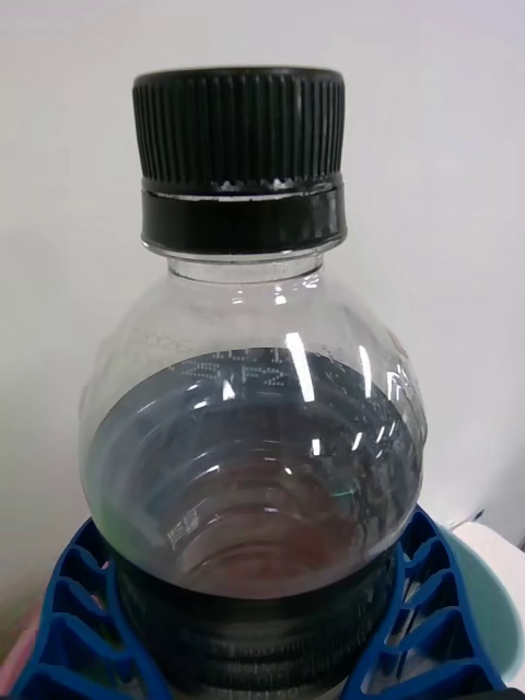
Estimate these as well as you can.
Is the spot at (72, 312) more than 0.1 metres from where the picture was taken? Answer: Yes.
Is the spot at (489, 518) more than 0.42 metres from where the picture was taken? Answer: Yes.
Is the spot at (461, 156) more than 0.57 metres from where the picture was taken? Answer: No.
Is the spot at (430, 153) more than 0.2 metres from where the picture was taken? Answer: Yes.
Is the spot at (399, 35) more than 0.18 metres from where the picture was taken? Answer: Yes.
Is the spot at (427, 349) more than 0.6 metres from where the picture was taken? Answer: No.
